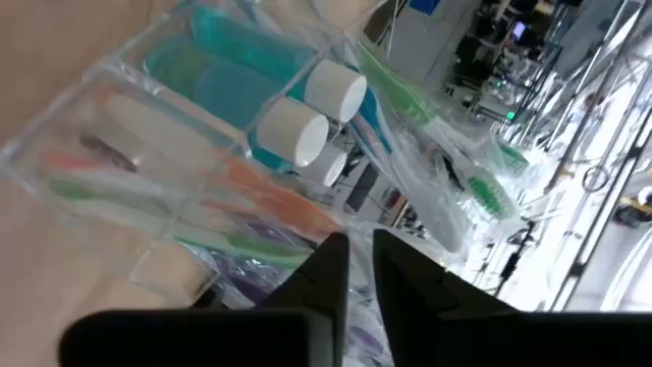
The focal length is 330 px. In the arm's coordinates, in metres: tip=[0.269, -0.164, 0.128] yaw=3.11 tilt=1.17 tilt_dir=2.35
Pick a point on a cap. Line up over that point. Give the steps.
Cap: at (336, 86)
Where the gripper would land: (213, 159)
Offset right in the picture ≈ 0.056 m
Offset up in the picture ≈ 0.002 m
Picture right, in the arm's axes = (cos(yaw), sin(yaw)) = (cos(3.11), sin(3.11)) = (-1.000, 0.032)
Picture up, in the arm's axes = (-sin(yaw), cos(yaw)) = (-0.032, -1.000)
Move = offset right × picture right + offset up × picture up = 0.056 × (-1.000, 0.032) + 0.002 × (-0.032, -1.000) = (-0.056, 0.000) m
New position = tip + move = (0.269, -0.164) + (-0.056, 0.000) = (0.213, -0.164) m
Length of the move = √((-0.056)² + 0.000²) = 0.056 m
Lined up before moving (within 0.02 m)? 0.056 ≥ 0.02, so no
